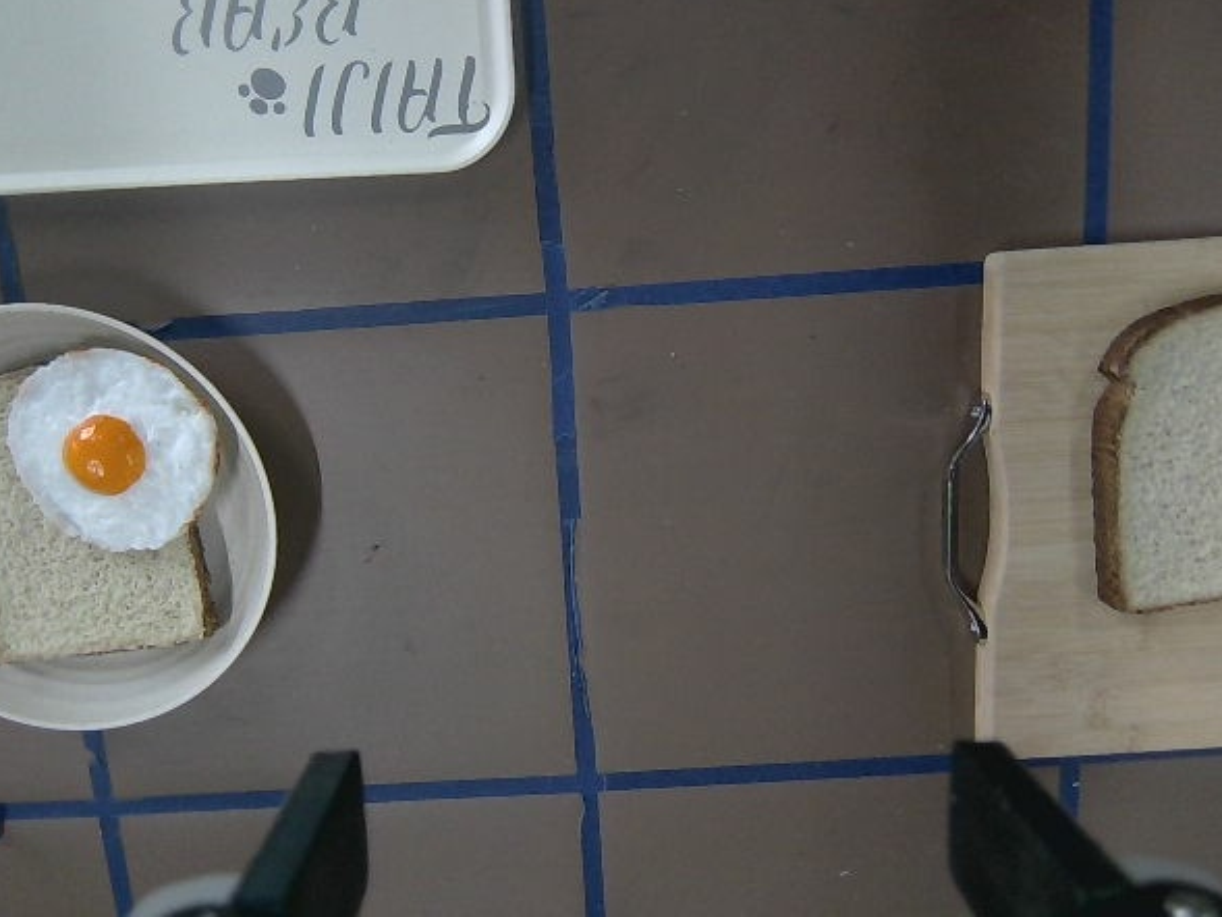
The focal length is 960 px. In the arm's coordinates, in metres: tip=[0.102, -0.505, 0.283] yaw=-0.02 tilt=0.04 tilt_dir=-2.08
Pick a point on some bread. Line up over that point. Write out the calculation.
Bread: at (1167, 409)
Spot straight below the gripper: (617, 454)
Gap right in the picture ≈ 0.234 m
Gap up in the picture ≈ 0.020 m
Picture right, in the arm's axes = (cos(yaw), sin(yaw)) = (cos(-0.02), sin(-0.02)) = (1.000, -0.020)
Picture up, in the arm's axes = (-sin(yaw), cos(yaw)) = (0.020, 1.000)
Move = gap right × picture right + gap up × picture up = 0.234 × (1.000, -0.020) + 0.020 × (0.020, 1.000) = (0.234, 0.015) m
Target = tip + move = (0.102, -0.505) + (0.234, 0.015) = (0.336, -0.490) m
Length of the move = √(0.234² + 0.015²) = 0.234 m
Lined up before the move (within 0.02 m)? 0.234 ≥ 0.02, so no
